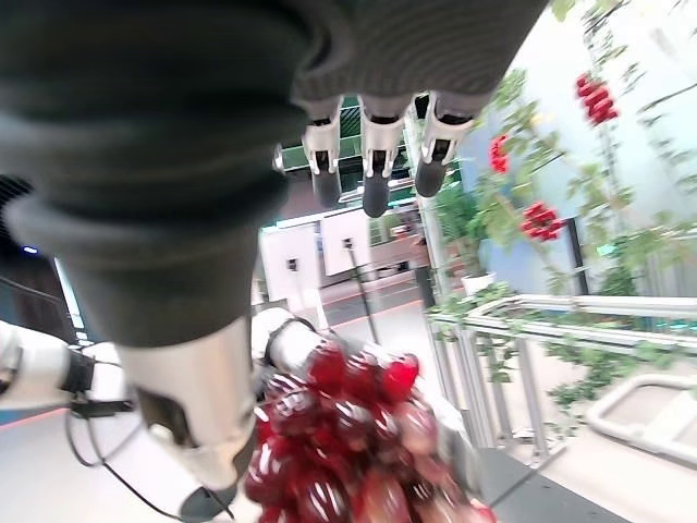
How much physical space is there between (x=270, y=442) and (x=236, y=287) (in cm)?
12.5

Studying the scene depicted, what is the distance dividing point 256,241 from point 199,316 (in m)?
0.021

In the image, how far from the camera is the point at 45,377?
1.114 feet

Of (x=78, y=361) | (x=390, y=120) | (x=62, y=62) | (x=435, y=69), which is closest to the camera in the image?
(x=62, y=62)

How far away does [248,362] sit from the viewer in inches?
4.01

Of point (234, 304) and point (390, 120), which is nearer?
point (234, 304)

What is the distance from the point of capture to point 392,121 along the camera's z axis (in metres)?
0.138

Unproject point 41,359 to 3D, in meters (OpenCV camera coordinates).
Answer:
(-0.286, 0.081, 0.339)

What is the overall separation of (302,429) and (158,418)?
0.314 feet

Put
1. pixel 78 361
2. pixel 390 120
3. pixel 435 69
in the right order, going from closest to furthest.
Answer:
pixel 435 69
pixel 390 120
pixel 78 361

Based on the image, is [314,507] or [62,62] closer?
[62,62]

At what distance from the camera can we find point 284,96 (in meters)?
0.062

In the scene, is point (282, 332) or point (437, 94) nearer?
point (437, 94)

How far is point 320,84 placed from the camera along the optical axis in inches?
3.02

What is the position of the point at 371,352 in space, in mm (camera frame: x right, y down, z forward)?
(23, 43, 197)

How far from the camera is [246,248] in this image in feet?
0.236

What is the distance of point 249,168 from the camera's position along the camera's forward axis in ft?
0.209

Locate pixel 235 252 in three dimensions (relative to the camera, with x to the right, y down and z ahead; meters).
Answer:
(-0.020, -0.005, 0.070)

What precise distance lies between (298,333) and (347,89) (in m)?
0.351

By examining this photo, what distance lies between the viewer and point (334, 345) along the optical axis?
208 mm

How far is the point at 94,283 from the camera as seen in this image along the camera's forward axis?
0.217 ft

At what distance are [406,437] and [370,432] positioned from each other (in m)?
0.016

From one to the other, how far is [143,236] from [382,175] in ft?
0.466
